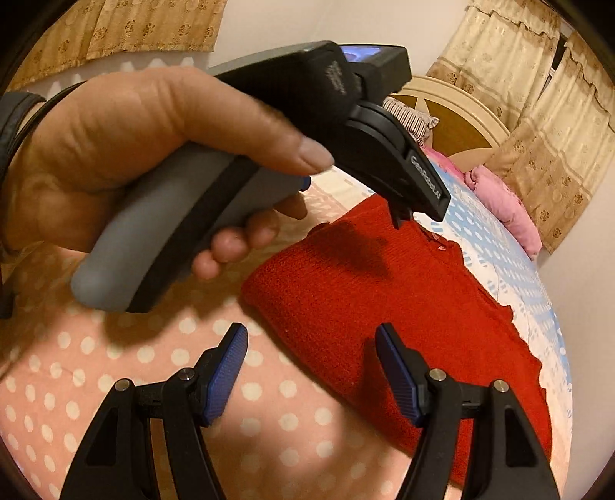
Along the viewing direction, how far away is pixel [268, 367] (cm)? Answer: ~11.4 cm
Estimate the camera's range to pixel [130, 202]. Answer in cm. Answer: ~6.0 cm
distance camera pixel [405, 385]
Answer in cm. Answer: ~7.3 cm
